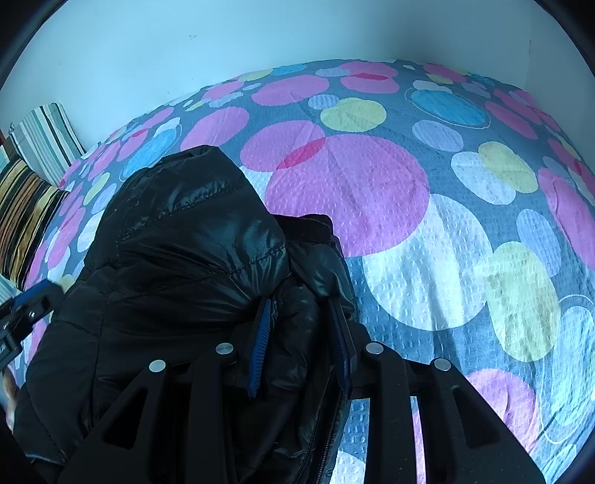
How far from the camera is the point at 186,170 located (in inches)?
4.58

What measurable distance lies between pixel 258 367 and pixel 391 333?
96 mm

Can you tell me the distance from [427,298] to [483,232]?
0.090m

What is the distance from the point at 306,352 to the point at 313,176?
177 mm

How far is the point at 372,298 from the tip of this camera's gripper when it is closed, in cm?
5.2

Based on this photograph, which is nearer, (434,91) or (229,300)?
(229,300)

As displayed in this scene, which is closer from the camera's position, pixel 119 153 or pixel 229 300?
pixel 229 300

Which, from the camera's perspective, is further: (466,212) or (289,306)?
(466,212)

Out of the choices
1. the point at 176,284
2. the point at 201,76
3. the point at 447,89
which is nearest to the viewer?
the point at 176,284

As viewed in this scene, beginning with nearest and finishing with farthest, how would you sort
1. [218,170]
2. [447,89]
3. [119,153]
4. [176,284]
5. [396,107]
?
[176,284] < [218,170] < [396,107] < [447,89] < [119,153]

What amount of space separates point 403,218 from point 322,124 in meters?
0.187

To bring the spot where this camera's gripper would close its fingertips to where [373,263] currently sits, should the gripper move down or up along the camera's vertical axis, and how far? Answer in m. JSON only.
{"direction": "up", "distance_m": 0.026}

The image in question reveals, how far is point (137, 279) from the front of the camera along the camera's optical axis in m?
0.097

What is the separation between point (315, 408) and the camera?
0.085m

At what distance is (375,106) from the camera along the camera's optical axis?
28.7 cm

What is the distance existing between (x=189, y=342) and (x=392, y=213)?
177 mm

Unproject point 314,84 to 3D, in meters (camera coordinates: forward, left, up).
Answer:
(0.363, -0.025, 0.323)

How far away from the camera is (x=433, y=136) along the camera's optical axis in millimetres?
233

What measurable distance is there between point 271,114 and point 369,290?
1.028ft

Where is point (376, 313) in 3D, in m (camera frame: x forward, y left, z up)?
(0.143, -0.051, -0.043)

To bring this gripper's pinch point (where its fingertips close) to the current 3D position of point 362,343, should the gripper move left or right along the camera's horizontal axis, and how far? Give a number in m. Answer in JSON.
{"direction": "right", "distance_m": 0.023}

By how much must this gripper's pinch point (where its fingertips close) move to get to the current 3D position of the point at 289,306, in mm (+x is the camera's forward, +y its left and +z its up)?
(-20, 7, 9)

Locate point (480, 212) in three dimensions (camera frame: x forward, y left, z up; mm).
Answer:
(164, -169, 35)

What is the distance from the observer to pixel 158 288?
0.098 m

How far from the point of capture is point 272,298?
0.112 m

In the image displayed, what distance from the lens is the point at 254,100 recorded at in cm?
36.6

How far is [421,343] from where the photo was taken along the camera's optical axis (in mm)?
123
